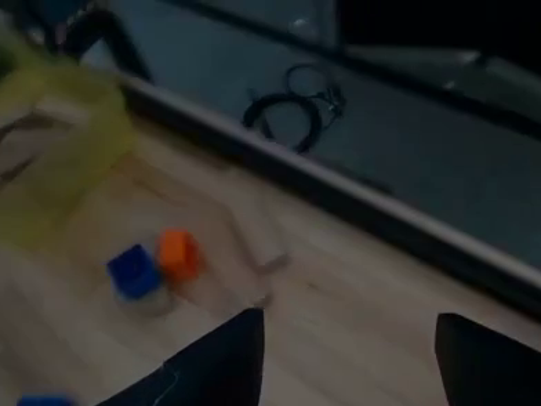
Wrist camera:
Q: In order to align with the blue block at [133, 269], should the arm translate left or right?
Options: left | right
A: left
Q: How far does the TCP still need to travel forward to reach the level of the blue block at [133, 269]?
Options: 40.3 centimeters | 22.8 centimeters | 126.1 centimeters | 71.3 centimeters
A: 22.8 centimeters
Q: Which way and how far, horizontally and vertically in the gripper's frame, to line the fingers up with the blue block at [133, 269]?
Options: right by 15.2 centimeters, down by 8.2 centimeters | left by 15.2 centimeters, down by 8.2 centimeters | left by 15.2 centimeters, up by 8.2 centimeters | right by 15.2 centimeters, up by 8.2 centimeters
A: left by 15.2 centimeters, down by 8.2 centimeters
